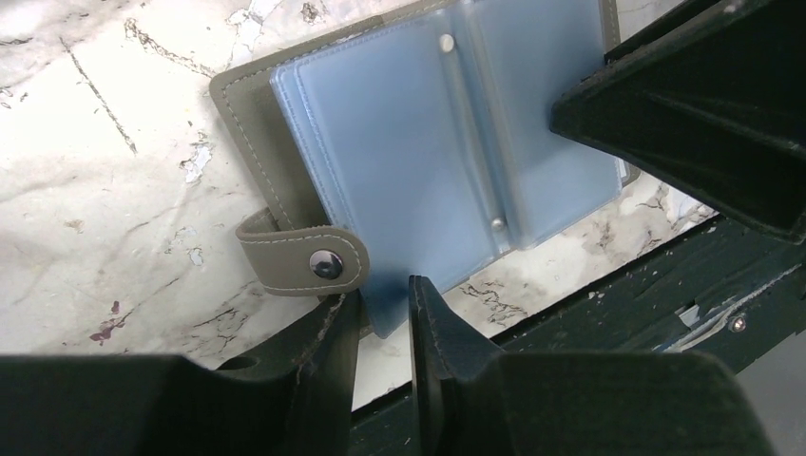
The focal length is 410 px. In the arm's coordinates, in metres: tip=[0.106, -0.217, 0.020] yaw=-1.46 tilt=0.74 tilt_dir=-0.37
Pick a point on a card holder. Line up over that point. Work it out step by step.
Card holder: pixel (449, 180)
Where the gripper would land: (386, 284)
Offset right in the image ~ 0.024 m
Offset up in the image ~ 0.038 m
Image right, in the arm's axes = (cos(yaw), sin(yaw)) = (cos(-1.46), sin(-1.46)) = (0.111, -0.994)
Image up, in the arm's axes = (-sin(yaw), cos(yaw)) = (0.994, 0.111)
Move = offset right * image right + offset up * image up = 0.024 * (0.111, -0.994) + 0.038 * (0.994, 0.111) = (0.040, -0.020) m
Target = tip + move = (0.106, -0.217) + (0.040, -0.020) = (0.146, -0.237) m
Length of the move = sqrt(0.040**2 + (-0.020)**2) = 0.045 m
Lined up before moving (within 0.02 m)? 0.045 >= 0.02, so no
